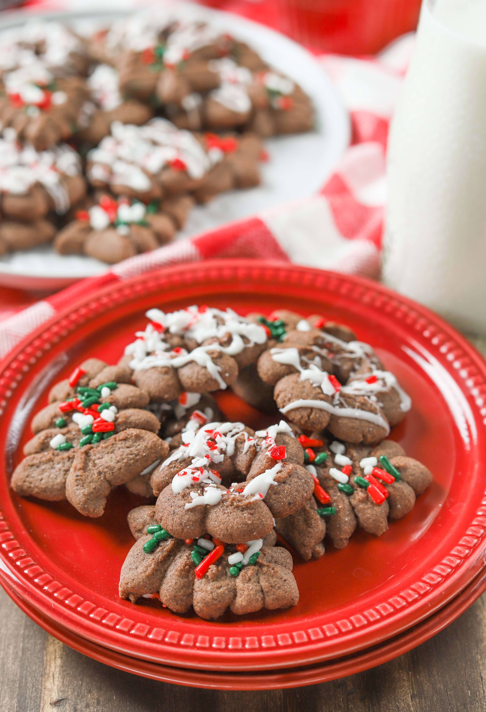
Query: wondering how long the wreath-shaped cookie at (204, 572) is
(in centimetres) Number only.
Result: 4.8
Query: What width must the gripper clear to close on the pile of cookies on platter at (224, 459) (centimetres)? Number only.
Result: 12.0
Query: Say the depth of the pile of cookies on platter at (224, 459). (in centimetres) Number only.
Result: 26.9
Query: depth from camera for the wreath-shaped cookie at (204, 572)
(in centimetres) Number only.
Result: 25.5
